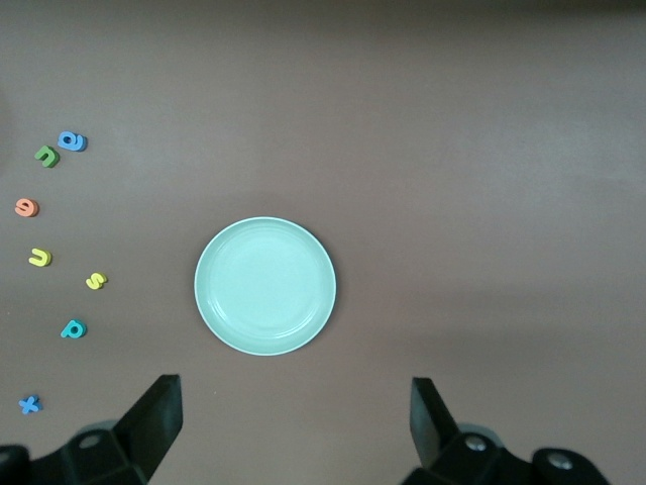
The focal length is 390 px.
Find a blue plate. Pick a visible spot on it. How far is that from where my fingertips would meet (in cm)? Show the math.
Where the fingertips would meet: pixel (299, 386), depth ≈ 16.4 cm
Blue plate: pixel (265, 283), depth ≈ 56.9 cm
Forward = object depth - fingertip depth = 56.9 - 16.4 = 40.5 cm
Right of the fingertips ≈ -7.6 cm
Down from the fingertips ≈ -0.3 cm
Straight-line distance = √(forward² + right² + down²) = √(40.5² + (-7.6)² + (-0.3)²) = 41.2 cm
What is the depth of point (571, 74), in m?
0.547
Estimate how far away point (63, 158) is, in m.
0.554
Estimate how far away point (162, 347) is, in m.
0.585
